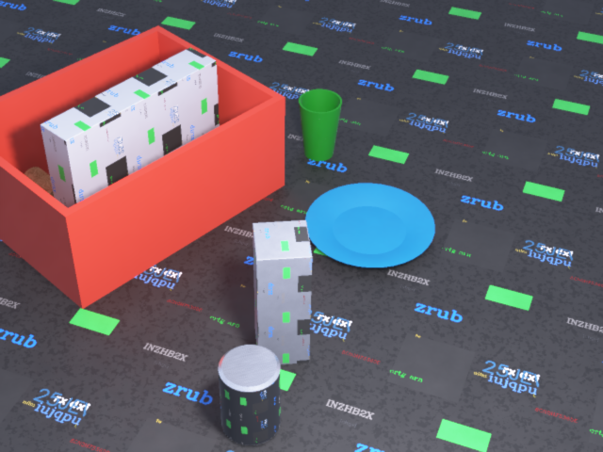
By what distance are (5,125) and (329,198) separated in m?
0.510

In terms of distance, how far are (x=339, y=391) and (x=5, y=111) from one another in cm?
66.4

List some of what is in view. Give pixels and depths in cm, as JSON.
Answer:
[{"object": "cup", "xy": [319, 122], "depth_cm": 161.8}, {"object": "plate", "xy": [369, 225], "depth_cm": 155.0}]

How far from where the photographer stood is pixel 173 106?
1.514 metres

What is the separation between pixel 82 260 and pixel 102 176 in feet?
0.512

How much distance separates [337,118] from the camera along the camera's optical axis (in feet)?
5.353

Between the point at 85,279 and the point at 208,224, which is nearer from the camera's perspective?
the point at 85,279

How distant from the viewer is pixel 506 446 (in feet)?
4.073

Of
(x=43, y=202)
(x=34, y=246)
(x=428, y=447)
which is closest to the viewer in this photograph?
(x=428, y=447)

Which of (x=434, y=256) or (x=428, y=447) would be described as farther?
(x=434, y=256)

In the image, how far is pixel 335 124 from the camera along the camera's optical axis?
5.374 ft

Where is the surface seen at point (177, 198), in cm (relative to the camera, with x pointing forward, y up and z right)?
(144.7, 4.0, -17.9)

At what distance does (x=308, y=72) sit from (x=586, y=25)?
596mm

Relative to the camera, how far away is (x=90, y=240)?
1356 millimetres

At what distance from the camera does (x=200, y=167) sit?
57.11 inches

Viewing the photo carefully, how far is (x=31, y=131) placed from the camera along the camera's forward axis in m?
1.569

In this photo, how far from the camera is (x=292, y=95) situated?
1.828m

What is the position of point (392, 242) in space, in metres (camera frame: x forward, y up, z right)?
(1.521, -0.025, 0.138)
